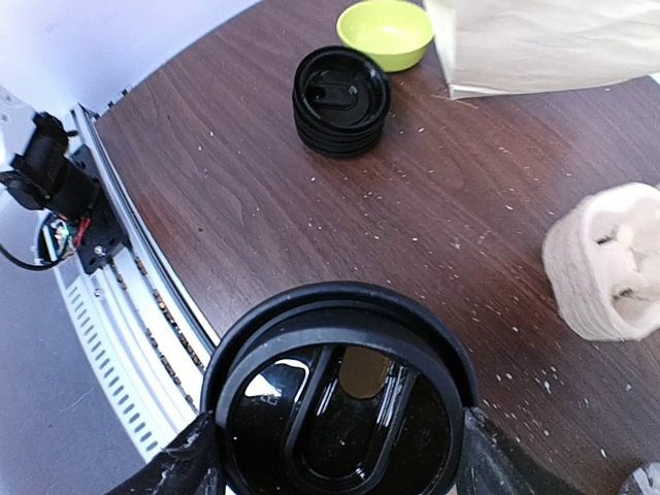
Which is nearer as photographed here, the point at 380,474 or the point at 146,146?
the point at 380,474

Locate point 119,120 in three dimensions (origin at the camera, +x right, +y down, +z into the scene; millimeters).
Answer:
(-307, -177, 410)

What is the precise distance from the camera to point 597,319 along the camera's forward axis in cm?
18.7

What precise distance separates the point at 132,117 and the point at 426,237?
41.3cm

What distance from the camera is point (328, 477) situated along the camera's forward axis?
0.09 metres

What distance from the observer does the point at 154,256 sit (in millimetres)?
332

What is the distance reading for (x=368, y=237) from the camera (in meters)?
0.32

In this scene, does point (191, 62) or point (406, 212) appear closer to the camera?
point (406, 212)

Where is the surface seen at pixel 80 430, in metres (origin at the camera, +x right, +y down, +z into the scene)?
(-0.275, 0.201, 0.272)

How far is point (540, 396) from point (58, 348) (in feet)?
1.66

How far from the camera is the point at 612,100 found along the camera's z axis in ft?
1.13

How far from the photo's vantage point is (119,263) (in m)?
0.33

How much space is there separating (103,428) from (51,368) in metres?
0.11

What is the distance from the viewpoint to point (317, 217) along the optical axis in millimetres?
328

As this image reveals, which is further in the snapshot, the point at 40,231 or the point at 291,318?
the point at 40,231

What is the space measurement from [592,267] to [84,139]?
60.1 cm

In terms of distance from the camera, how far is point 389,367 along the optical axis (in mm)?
89
